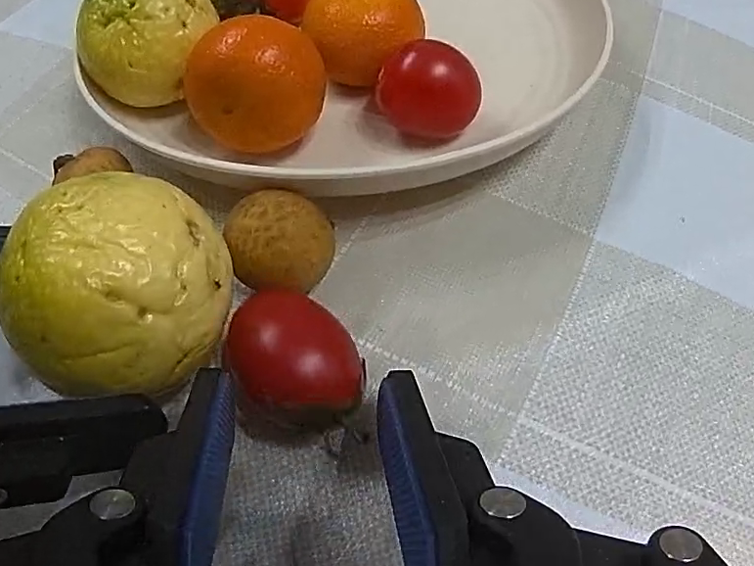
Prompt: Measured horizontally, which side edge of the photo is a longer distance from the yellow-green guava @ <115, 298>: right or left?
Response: Right.

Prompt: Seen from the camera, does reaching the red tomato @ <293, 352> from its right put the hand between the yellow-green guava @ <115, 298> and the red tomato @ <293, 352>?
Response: No.

